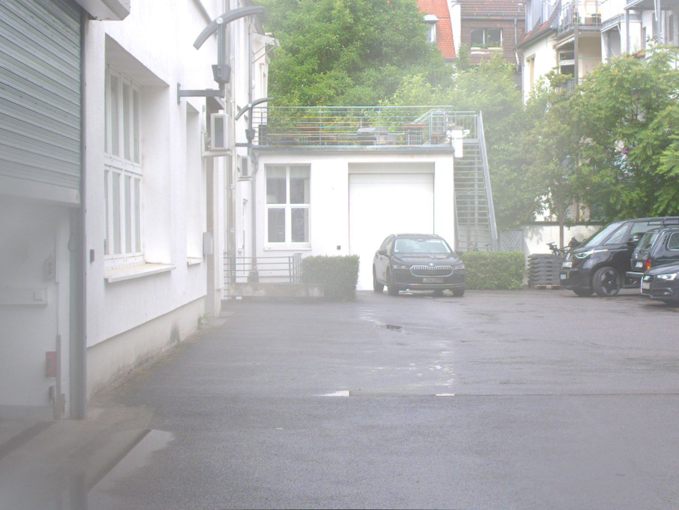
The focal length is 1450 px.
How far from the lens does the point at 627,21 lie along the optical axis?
63948 millimetres

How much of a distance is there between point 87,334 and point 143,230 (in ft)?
16.6

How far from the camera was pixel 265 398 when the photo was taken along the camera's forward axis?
12.4 meters

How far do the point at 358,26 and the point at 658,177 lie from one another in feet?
88.8

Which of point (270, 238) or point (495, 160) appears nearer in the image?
point (270, 238)

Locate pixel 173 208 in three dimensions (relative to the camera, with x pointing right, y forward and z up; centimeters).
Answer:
(-197, 1731, 56)

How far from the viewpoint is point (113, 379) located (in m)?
12.7

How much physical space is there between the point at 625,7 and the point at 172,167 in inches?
1963

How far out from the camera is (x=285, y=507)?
8.00 metres

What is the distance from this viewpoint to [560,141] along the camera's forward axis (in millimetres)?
46340

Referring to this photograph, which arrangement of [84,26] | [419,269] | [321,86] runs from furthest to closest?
1. [321,86]
2. [419,269]
3. [84,26]

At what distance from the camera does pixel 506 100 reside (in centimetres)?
5187

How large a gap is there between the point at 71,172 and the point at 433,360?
22.6 feet

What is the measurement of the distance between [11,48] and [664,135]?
3971 centimetres

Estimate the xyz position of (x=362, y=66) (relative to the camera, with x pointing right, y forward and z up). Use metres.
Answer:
(1.11, 70.89, 9.13)

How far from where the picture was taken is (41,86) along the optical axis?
31.9ft

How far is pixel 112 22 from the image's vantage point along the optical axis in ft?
40.3

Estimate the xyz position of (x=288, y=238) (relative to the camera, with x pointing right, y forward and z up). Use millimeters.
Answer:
(-1448, 41360, 463)

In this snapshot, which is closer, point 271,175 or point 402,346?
point 402,346

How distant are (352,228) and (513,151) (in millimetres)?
12743

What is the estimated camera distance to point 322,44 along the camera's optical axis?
70421 millimetres

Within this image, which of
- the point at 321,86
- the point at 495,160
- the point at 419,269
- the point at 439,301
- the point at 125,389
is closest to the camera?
the point at 125,389

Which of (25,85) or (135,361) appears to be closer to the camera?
(25,85)
